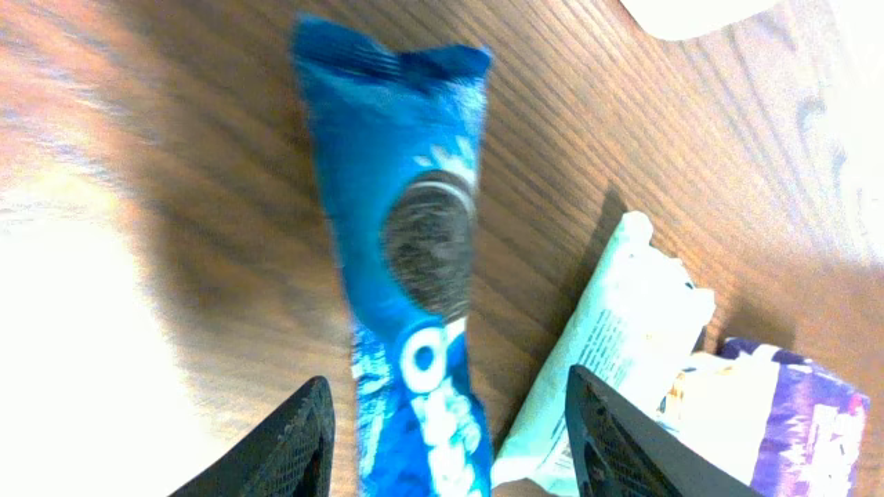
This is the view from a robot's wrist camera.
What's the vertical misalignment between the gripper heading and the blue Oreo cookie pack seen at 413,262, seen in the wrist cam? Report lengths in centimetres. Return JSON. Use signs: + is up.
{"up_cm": 1.9}

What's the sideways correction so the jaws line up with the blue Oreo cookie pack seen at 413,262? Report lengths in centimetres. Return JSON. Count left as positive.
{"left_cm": 0.6}

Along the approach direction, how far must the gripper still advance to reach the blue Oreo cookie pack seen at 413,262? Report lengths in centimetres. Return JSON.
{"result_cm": 3.3}

